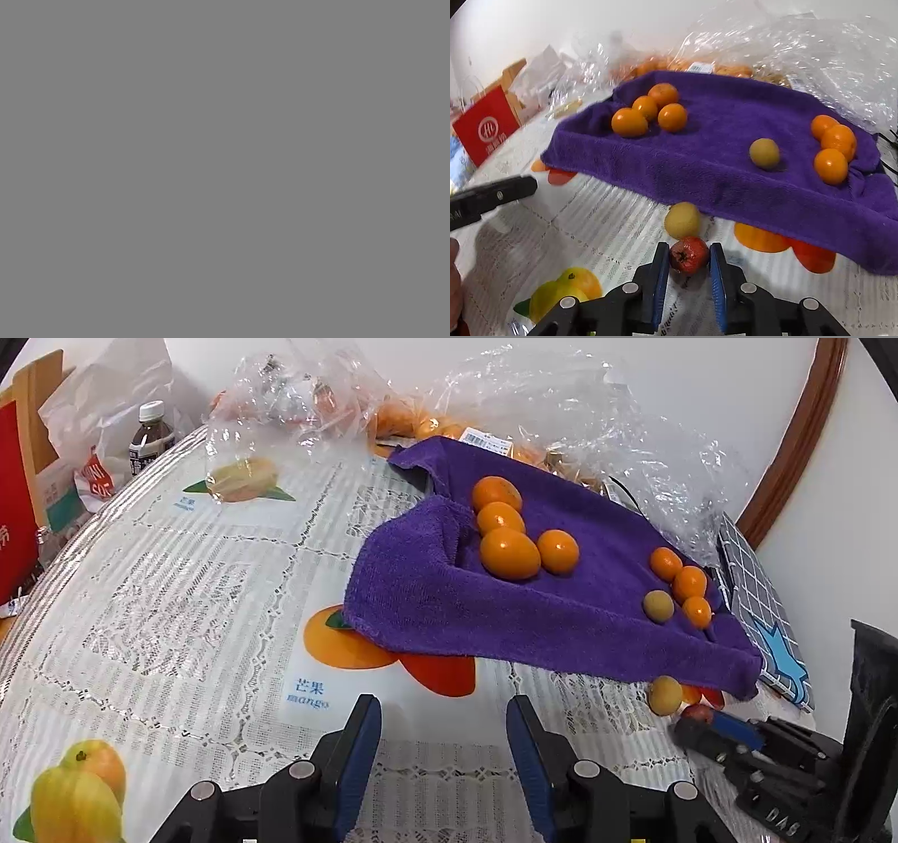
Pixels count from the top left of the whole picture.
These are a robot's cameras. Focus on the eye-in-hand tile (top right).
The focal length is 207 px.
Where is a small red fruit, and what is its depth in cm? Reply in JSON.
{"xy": [689, 256], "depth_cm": 11.1}
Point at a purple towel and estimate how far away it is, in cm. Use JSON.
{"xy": [719, 156], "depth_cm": 18.9}
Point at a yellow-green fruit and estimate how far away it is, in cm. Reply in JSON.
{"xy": [764, 153], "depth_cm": 16.3}
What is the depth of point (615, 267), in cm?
12.6
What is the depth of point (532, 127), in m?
0.289
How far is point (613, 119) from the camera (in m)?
0.205
